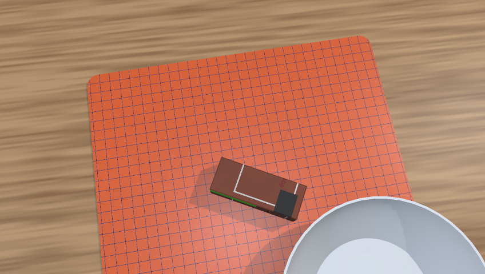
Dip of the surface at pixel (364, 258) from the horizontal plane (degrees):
0°
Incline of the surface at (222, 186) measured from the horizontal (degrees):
0°
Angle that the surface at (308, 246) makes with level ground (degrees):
55°
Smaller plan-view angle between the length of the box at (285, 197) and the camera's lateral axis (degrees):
19°
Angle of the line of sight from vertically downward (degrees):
15°
